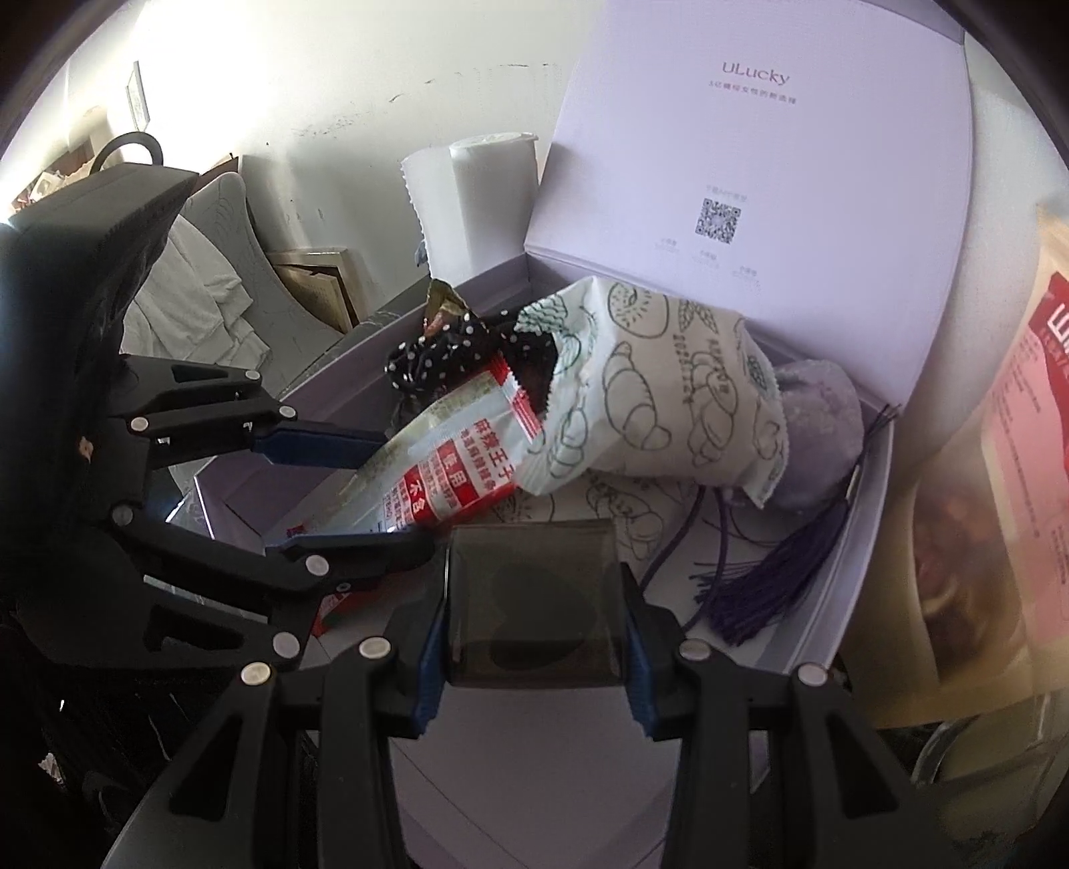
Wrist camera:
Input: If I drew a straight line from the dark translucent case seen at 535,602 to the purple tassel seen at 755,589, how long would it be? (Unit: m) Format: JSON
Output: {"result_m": 0.106}
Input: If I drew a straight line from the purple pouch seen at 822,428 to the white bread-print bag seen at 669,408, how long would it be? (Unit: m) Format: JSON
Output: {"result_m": 0.078}
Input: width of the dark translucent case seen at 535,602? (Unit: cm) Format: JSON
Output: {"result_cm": 4.3}
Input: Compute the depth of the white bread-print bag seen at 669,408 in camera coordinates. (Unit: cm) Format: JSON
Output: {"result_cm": 10.6}
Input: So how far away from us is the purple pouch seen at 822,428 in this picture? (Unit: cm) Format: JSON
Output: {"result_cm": 12.9}
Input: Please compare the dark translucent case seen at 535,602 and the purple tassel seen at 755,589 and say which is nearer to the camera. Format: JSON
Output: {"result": "dark translucent case"}
